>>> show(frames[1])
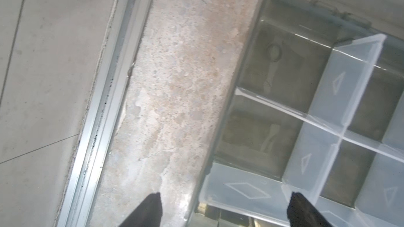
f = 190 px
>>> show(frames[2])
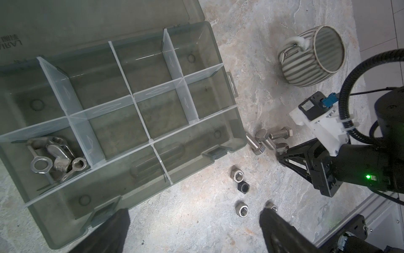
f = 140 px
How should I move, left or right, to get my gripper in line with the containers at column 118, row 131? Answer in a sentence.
Pretty sure it's left.
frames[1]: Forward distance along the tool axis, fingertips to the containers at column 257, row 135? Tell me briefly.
87mm more.
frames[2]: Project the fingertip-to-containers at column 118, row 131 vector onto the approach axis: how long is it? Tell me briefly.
143mm.
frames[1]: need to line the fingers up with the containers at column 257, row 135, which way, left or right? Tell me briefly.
Going by the photo, right.
